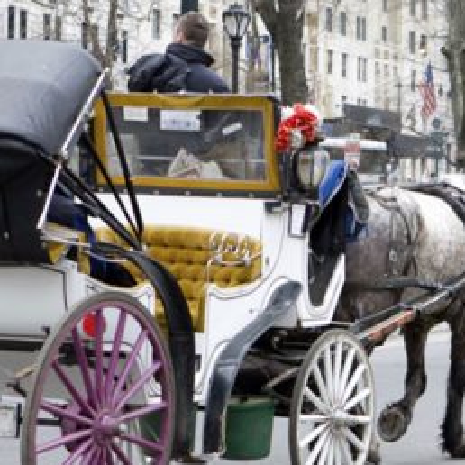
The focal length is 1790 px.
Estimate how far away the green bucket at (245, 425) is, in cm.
964.1
